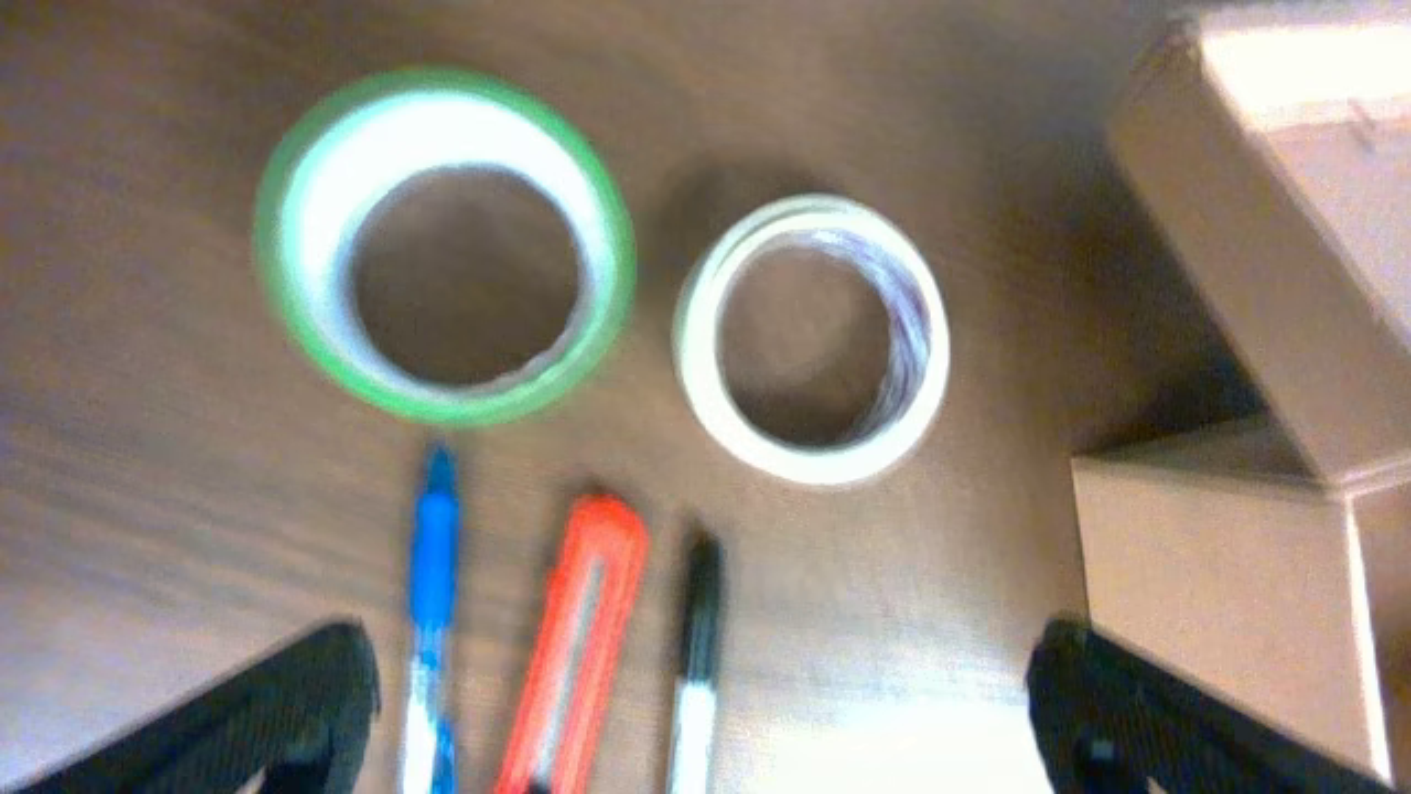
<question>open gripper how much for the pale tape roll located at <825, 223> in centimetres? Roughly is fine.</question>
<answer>Approximately 10 cm</answer>
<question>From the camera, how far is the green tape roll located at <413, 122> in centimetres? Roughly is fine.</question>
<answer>Approximately 20 cm</answer>
